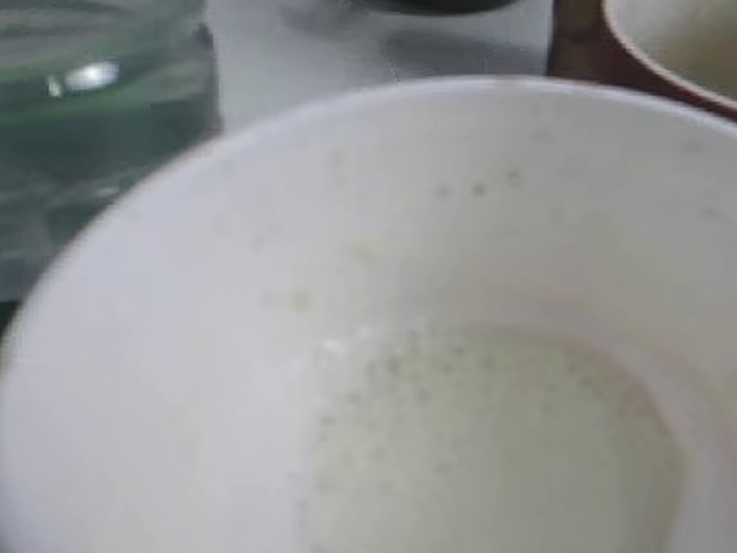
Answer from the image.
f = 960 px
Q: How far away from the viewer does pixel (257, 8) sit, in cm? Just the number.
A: 38
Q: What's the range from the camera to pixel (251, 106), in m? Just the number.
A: 0.32
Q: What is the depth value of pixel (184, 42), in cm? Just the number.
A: 14
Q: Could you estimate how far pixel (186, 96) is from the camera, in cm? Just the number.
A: 14
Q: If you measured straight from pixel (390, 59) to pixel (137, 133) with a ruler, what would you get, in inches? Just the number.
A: 9
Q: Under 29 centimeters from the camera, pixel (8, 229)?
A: yes
